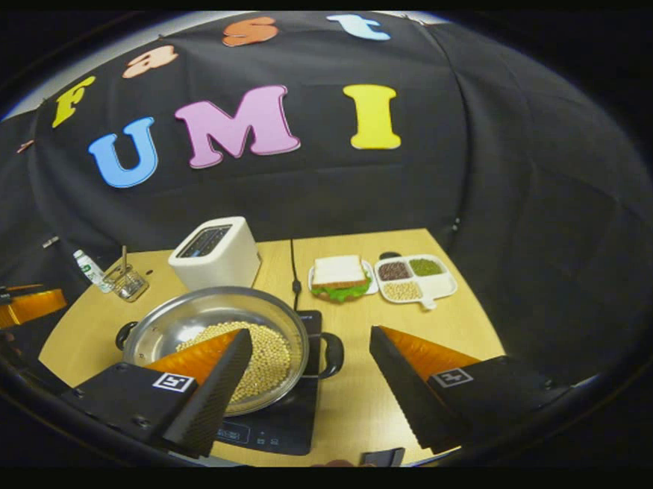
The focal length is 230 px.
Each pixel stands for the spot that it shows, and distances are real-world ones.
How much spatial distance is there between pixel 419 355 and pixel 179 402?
0.115 meters

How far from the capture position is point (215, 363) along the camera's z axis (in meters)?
0.088

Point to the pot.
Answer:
(187, 320)

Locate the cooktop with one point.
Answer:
[276, 423]

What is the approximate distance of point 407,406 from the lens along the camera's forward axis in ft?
0.234

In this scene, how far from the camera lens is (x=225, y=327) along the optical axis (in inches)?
12.34

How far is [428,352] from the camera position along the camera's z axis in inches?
3.87

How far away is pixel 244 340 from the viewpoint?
12.5 cm

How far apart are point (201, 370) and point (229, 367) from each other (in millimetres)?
17

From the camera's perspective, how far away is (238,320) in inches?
12.77

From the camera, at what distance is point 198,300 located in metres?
0.324

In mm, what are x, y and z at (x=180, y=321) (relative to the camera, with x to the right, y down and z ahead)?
(-252, 150, 307)

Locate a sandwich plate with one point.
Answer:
(339, 276)

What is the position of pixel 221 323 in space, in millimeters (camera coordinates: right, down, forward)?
(-171, 147, 320)

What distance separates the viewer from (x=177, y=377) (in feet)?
0.199

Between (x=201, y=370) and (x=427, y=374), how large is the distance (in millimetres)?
107

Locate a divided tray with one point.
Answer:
[416, 276]
